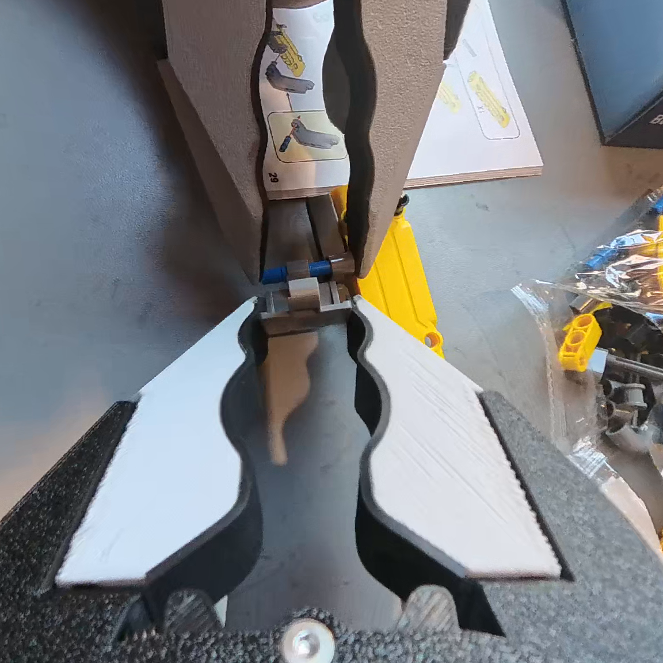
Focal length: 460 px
[request] Checking: how far is the point at x=169, y=83 from my camera right now?
[reply] Approx. 4.5 in
[request] How far back from the lens is the point at x=264, y=192?
[reply] Approx. 5.0 in
[request] Find the real distance, not the image one, between the point at x=150, y=384 and the blue pin at x=274, y=275.
[reply] Approx. 2.6 in
[request] From the camera, how far is the blue pin at x=274, y=275?
[reply] Approx. 5.9 in
[request] closer one? the point at x=150, y=384 / the point at x=150, y=560
[reply] The point at x=150, y=560
[request] For this image, determine the depth of the point at x=591, y=385.
[reply] Approx. 6.9 in
